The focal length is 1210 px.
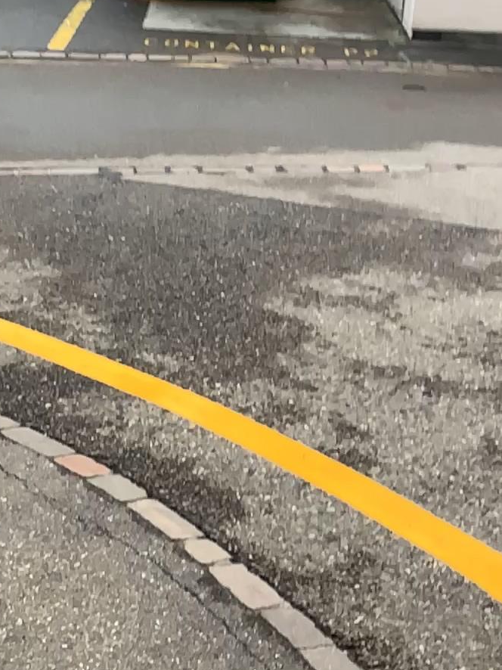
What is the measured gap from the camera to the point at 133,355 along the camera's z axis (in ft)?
14.0

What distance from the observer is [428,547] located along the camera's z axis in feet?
10.3

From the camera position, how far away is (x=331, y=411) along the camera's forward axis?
3916 millimetres

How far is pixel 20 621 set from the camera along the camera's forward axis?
2.71 metres

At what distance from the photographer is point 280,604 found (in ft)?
9.34

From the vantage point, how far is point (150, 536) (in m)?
3.09

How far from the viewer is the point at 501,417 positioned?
393 cm

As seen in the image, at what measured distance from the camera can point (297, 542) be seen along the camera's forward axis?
3.14 metres

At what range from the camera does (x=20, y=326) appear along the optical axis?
14.6 ft
